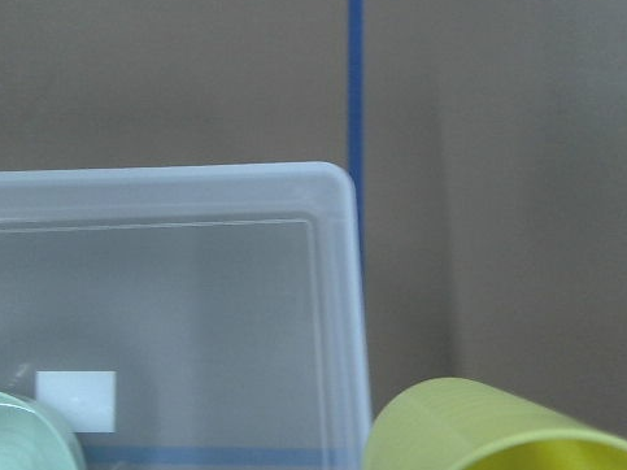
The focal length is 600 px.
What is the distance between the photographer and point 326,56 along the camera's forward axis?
1.300 ft

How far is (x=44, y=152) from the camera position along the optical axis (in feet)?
1.247

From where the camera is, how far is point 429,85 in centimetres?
39.9

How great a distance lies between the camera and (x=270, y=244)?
381 mm

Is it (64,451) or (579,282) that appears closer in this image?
(64,451)

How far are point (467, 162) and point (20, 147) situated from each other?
28.5cm

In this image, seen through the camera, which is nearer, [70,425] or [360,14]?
[70,425]

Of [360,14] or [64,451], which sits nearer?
[64,451]

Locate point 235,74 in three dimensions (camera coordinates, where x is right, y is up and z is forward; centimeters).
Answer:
(-5.1, 10.5, 39.2)

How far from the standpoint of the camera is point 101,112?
38.5 centimetres

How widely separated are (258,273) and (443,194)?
13.0cm

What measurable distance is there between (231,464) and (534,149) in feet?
0.910

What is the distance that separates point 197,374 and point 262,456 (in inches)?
2.47

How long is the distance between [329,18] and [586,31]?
17.8cm

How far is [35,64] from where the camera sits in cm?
38.5

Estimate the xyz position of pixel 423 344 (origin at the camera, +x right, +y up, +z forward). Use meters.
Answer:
(0.070, -0.069, 0.382)

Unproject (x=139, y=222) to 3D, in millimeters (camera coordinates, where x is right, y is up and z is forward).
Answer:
(-108, 8, 378)

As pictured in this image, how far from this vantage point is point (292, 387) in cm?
37.4

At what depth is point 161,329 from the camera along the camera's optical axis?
373 mm

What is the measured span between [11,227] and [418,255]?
25.3 centimetres

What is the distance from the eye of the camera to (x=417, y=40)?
402mm
